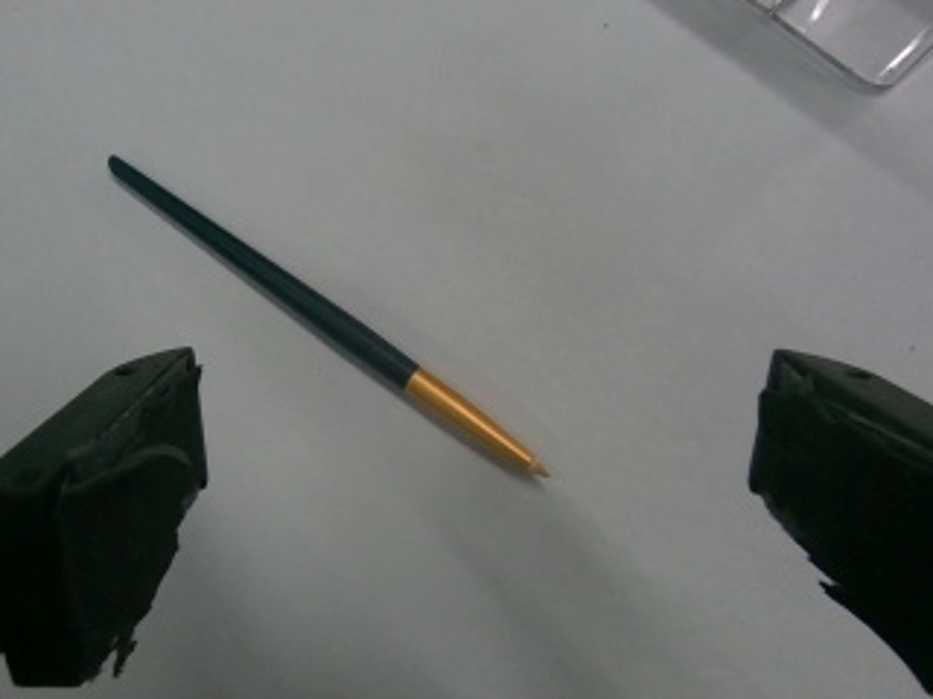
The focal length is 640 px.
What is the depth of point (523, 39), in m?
0.202
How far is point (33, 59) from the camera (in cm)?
19.8
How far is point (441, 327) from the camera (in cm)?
17.0
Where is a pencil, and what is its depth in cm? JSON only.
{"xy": [345, 330], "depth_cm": 16.5}
